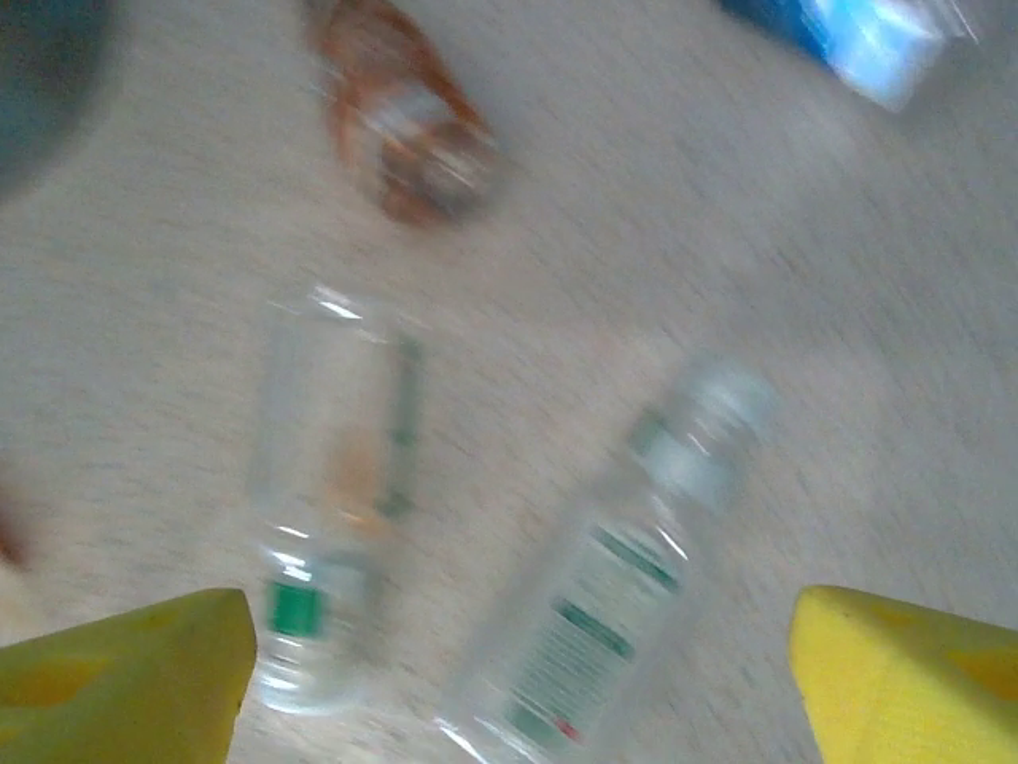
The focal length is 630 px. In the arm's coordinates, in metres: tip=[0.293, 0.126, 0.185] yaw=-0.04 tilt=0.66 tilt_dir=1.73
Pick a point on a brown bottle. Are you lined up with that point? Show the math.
Brown bottle: at (419, 150)
Spot straight below the gripper: (574, 554)
Gap right in the image ≈ -0.055 m
Gap up in the image ≈ 0.150 m
Image right, in the arm's axes = (cos(yaw), sin(yaw)) = (cos(-0.04), sin(-0.04)) = (0.999, -0.040)
Image up, in the arm's axes = (-sin(yaw), cos(yaw)) = (0.040, 0.999)
Move = gap right × image right + gap up × image up = -0.055 × (0.999, -0.040) + 0.150 × (0.040, 0.999) = (-0.049, 0.152) m
New position = tip + move = (0.293, 0.126) + (-0.049, 0.152) = (0.244, 0.278) m
Length of the move = √((-0.049)² + 0.152²) = 0.160 m
Lined up (within 0.02 m)? 0.160 ≥ 0.02, so no
